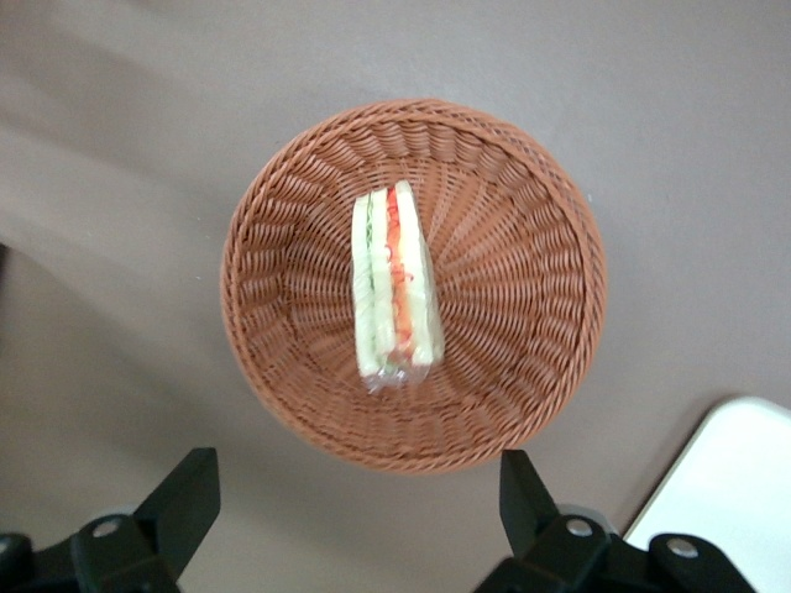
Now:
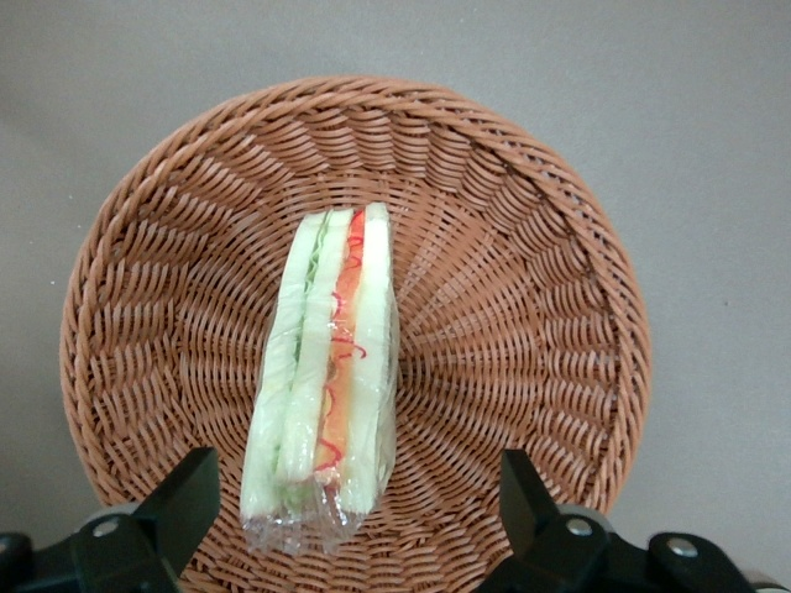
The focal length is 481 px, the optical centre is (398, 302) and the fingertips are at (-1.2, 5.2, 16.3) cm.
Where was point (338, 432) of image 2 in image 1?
[405, 323]
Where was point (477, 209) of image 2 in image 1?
[471, 169]
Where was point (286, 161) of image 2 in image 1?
[336, 165]
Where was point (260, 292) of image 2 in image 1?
[335, 255]
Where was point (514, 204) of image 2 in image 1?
[495, 162]
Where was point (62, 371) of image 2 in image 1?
[226, 327]
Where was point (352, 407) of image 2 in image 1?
[411, 308]
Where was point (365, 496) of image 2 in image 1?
[427, 354]
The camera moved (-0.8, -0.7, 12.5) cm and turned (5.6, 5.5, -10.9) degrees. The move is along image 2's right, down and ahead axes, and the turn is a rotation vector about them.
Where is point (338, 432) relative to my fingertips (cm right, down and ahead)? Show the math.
In image 1: (405, 323)
Lens distortion: small
Corrected for the turn = (405, 323) rotated by (-5.6, -5.5, 10.9) degrees = (350, 367)
Parallax in y = 367 - 432 = -65 px
Pixels from centre = 367 - 302 = 65 px
Depth = (focal length * move down - pixels from centre * move ahead) / parallax = (481 * (-0.7) - 65 * 12.5) / (-65) = (-336.7 - 812.5) / (-65) = -1149.2 / (-65) = 17.7 cm
Right of the camera = (x - centre x) * depth / focal length = (338 - 398) * 17.7 / 481 = -2.2 cm
Down from the camera = (y - centre y) * depth / focal length = (432 - 302) * 17.7 / 481 = 4.8 cm
From the fingertips = (right, down, depth) - fingertips = (-2.2, 4.8, 17.7) - (-1.2, 5.2, 16.3) = (-1.0, -0.4, 1.4) cm
Between the fingers? maybe
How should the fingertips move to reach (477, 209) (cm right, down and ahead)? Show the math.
In image 1: (471, 169)
Lens distortion: small
Corrected for the turn = (471, 169) rotated by (-5.6, -5.5, 10.9) degrees = (442, 231)
Parallax in x = 442 - 477 = -35 px
Pixels from centre = 442 - 398 = 44 px
Depth = (focal length * move right - pixels from centre * move ahead) / parallax = (481 * (-0.8) - 44 * 12.5) / (-35) = (-384.8 - 550) / (-35) = -934.8 / (-35) = 26.7 cm
Right of the camera = (x - centre x) * depth / focal length = (477 - 398) * 26.7 / 481 = 4.4 cm
Down from the camera = (y - centre y) * depth / focal length = (209 - 302) * 26.7 / 481 = -5.2 cm
From the fingertips = (right, down, depth) - fingertips = (4.4, -5.2, 26.7) - (-1.2, 5.2, 16.3) = (5.6, -10.4, 10.4) cm
Between the fingers? no
